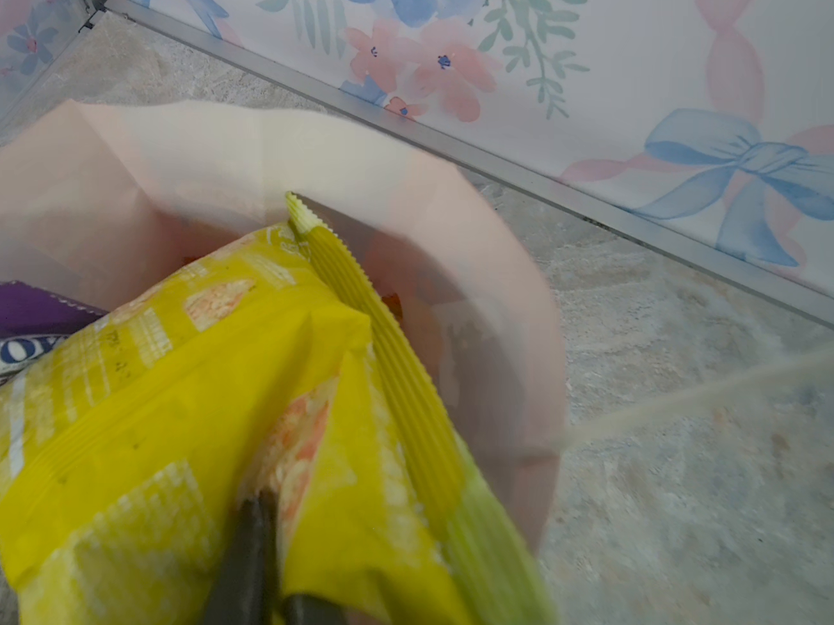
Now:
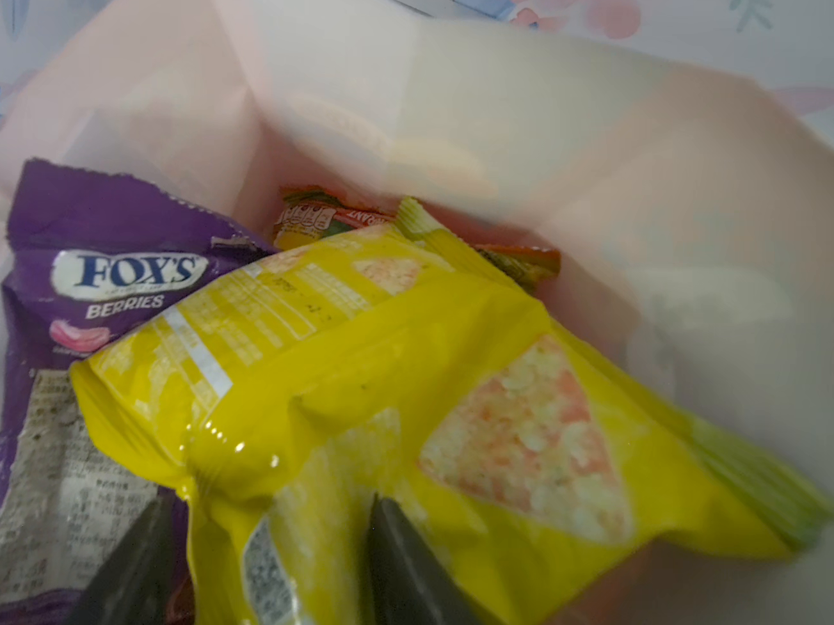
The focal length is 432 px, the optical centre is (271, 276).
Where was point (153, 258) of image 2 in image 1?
[44, 338]
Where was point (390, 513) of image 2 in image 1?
moved
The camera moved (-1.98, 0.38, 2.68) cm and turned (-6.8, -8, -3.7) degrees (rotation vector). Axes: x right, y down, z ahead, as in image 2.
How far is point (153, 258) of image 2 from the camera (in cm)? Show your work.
Match in image 1: (44, 338)
Lens distortion: small
Corrected for the turn = (44, 338) rotated by (6.8, 8, 3.7) degrees = (116, 272)
Shift in x = 116 - 153 = -37 px
Pixels from centre = 116 - 271 = -155 px
Depth = (focal length * move right - pixels from centre * move ahead) / shift = (432 * (-1.98) - (-155) * 2.68) / (-37) = (-855.36 - (-415.4)) / (-37) = -439.96 / (-37) = 11.9 cm
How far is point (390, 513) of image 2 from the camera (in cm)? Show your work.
Match in image 1: it moved, so can't triangulate
Depth ~ 8.4 cm
